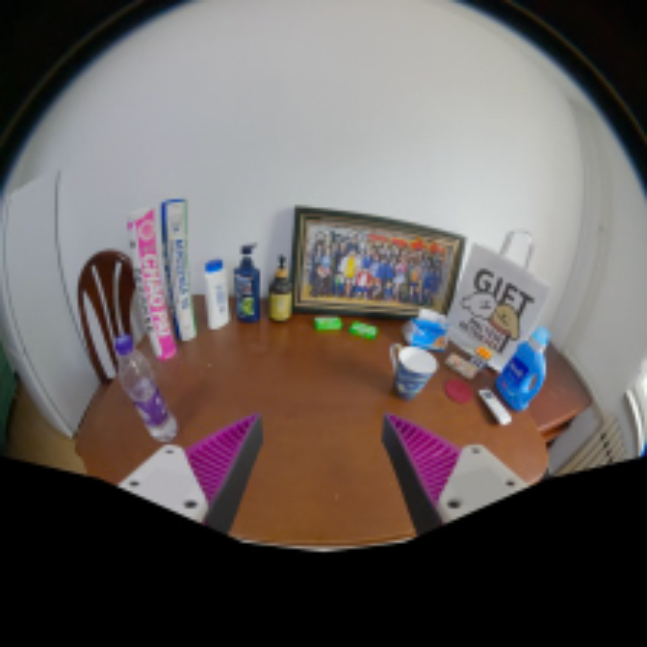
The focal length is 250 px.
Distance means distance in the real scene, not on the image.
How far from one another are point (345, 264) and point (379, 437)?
0.535 metres

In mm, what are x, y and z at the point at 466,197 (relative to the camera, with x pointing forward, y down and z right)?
(744, -462, 526)

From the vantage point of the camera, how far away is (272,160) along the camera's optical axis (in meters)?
0.654

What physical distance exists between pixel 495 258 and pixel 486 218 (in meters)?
0.310

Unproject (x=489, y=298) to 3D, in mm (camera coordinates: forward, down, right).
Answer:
(661, -72, 510)

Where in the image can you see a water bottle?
(145, 391)

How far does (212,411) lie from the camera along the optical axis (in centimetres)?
46.8

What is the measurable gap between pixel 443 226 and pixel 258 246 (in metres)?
0.661

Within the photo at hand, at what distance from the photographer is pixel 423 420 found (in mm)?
518

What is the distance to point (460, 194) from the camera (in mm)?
738

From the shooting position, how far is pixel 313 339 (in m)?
0.729

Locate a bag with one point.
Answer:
(498, 298)

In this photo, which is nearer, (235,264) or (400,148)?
(400,148)

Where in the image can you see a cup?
[414,368]

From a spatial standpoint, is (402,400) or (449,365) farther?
(449,365)

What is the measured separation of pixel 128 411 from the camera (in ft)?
1.315

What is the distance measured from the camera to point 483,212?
2.535 ft

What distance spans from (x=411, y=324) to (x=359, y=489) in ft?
1.694

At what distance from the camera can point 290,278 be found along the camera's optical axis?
78.9 cm

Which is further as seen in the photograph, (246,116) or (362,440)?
(246,116)
